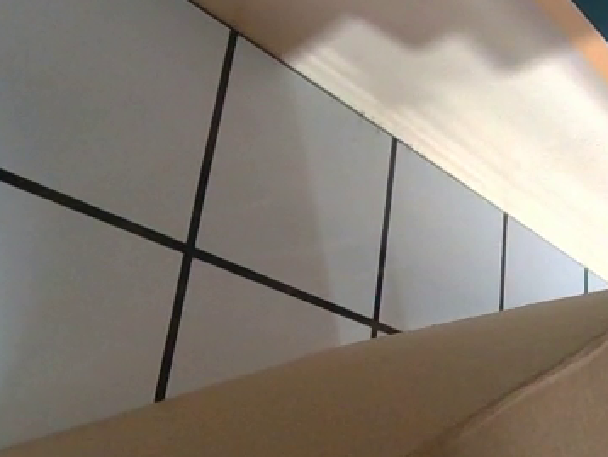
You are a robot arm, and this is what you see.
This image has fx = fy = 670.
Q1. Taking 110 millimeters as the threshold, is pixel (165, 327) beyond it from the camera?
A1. Yes

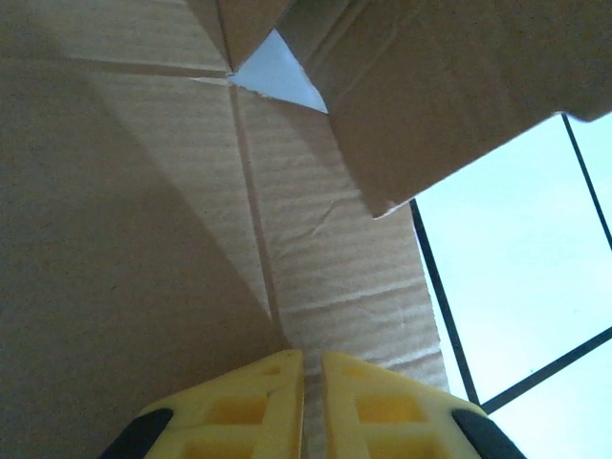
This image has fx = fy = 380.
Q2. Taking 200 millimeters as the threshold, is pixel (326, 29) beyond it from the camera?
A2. No

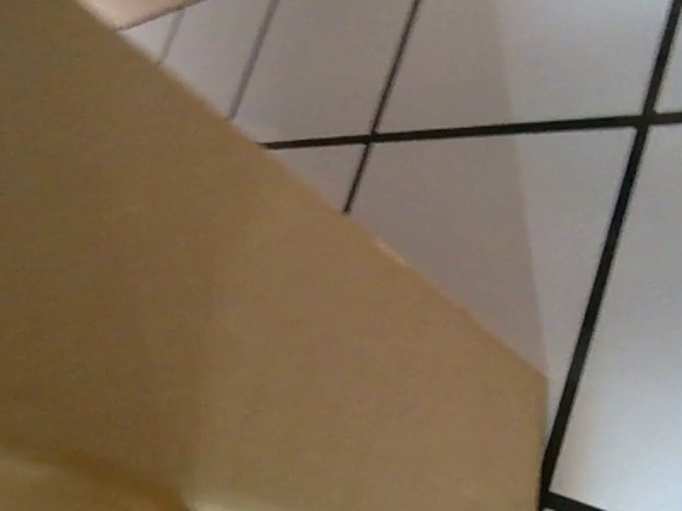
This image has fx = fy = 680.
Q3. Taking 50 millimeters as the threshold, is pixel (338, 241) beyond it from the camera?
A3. Yes

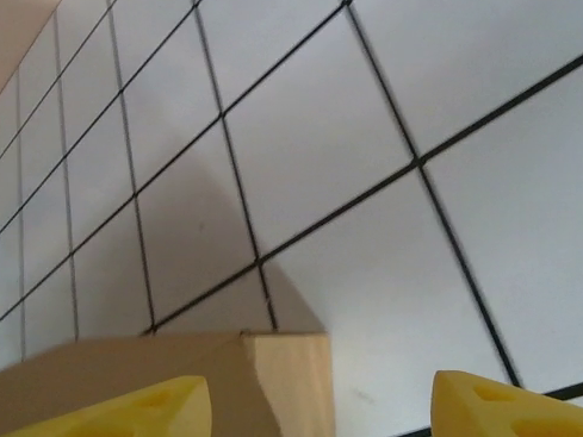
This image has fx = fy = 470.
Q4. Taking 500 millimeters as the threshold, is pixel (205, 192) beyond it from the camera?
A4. No

